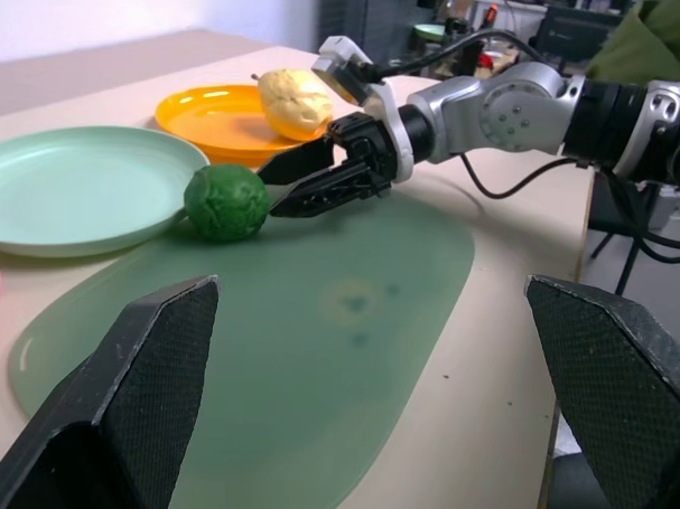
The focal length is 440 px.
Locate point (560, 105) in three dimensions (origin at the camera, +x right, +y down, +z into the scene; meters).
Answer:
(0.154, -0.104, 0.308)

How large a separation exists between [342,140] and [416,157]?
0.063 m

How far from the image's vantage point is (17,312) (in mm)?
251

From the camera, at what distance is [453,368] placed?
10.12 inches

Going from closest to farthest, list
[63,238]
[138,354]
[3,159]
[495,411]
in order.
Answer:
[138,354], [495,411], [63,238], [3,159]

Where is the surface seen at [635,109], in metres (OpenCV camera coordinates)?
(0.199, -0.098, 0.296)

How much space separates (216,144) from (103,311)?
0.248 m

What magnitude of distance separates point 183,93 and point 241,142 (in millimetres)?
117

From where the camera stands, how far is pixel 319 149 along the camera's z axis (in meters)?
0.372

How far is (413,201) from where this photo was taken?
0.406 metres

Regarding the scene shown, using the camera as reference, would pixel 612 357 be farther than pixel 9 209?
No

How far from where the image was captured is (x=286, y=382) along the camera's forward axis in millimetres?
235

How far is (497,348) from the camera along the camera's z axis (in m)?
0.274

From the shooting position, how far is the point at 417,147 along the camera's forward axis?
35.1 centimetres

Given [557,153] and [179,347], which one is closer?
[179,347]

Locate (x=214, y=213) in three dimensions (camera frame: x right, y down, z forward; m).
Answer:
(-0.086, -0.029, 0.302)

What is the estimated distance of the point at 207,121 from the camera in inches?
19.75

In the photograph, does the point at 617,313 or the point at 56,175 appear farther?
the point at 56,175

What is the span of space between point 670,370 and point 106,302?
0.276 meters

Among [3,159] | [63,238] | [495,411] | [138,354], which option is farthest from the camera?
[3,159]

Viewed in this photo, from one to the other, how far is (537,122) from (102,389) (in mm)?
334

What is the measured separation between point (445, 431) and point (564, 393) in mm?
149

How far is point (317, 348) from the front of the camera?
0.841ft
